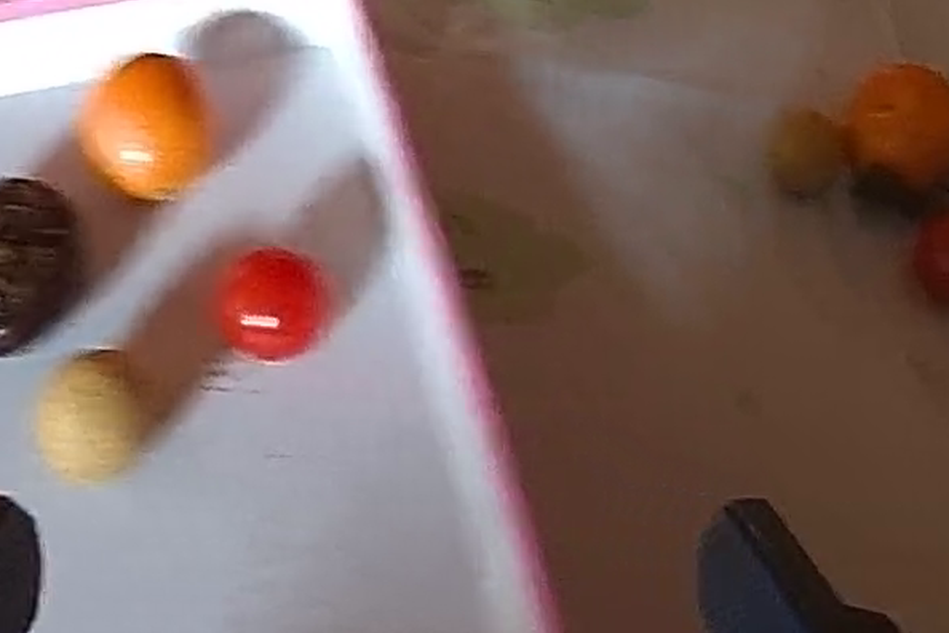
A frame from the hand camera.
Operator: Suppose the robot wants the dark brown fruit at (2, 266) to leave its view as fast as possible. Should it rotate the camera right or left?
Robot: right
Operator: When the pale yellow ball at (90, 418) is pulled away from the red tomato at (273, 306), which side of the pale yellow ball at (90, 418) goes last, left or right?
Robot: right
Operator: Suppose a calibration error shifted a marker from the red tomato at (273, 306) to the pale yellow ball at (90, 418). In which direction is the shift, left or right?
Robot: left
